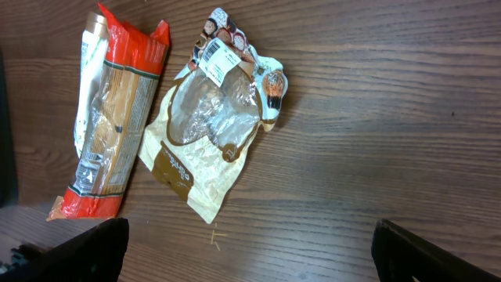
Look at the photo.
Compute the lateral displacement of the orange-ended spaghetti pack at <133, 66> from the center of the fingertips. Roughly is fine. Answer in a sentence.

I need to move sideways to line up with the orange-ended spaghetti pack at <133, 66>, and the move is 14 centimeters left.

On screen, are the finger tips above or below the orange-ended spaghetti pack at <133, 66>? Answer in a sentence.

In the photo, the finger tips are below the orange-ended spaghetti pack at <133, 66>.

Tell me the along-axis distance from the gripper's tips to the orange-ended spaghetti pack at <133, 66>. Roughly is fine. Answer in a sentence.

The fingertips would come level with the orange-ended spaghetti pack at <133, 66> after a forward move of 24 centimeters.

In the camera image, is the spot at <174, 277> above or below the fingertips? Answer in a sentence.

In the camera image, the spot at <174, 277> is below the fingertips.

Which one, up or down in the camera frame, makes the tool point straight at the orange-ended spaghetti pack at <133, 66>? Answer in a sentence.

To be aimed dead at the orange-ended spaghetti pack at <133, 66>, I should move in my camera view up.

